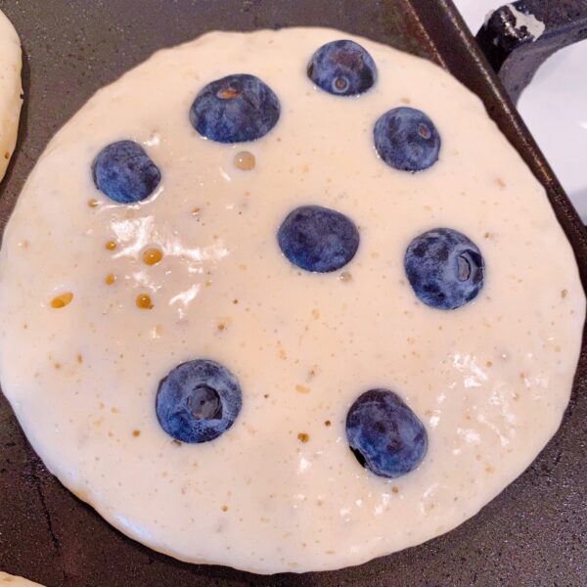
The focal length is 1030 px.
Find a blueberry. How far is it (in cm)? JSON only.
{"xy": [235, 110], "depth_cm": 18.8}
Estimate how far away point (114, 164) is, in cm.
18.4
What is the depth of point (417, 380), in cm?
18.2
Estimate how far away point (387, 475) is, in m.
0.18
